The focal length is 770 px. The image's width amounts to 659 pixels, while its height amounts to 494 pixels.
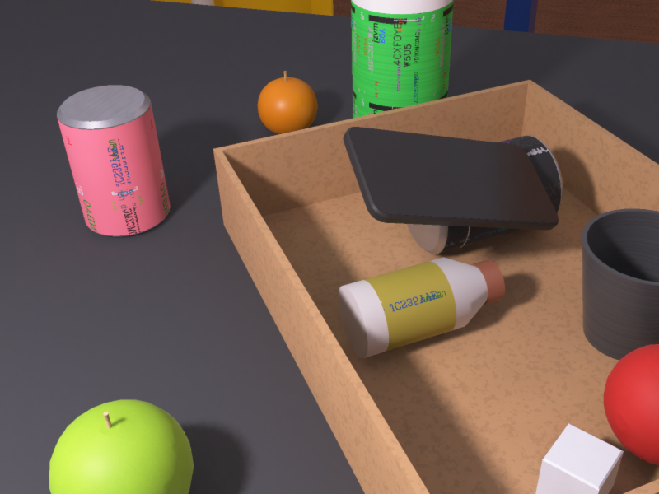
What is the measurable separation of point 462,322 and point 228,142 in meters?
0.363

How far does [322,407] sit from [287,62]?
0.566 meters

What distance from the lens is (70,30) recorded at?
1.063m

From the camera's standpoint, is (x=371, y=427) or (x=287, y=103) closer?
(x=371, y=427)

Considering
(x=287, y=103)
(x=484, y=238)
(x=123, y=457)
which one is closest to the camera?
(x=123, y=457)

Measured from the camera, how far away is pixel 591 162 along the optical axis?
64.7cm

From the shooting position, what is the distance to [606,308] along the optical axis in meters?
0.496

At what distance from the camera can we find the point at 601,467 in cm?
41.3

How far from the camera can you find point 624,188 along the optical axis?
0.617 m

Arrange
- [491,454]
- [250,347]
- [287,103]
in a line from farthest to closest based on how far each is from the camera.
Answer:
1. [287,103]
2. [250,347]
3. [491,454]

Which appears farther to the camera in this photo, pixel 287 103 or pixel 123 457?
pixel 287 103

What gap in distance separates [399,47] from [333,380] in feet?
1.055

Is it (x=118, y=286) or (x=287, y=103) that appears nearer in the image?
(x=118, y=286)

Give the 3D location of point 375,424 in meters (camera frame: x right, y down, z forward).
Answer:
(0.023, 0.090, 0.391)

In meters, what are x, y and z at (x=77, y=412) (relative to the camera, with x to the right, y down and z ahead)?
(-0.164, 0.107, 0.503)

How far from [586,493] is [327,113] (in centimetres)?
52.5

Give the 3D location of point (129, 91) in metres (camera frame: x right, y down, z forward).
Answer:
(-0.164, -0.128, 0.636)

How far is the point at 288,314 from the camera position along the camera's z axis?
516 millimetres

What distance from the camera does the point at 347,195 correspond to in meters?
0.696

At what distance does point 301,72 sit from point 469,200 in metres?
0.452

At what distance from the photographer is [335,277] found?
0.601m

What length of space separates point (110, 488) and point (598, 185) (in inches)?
18.01

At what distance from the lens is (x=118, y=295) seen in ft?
1.959
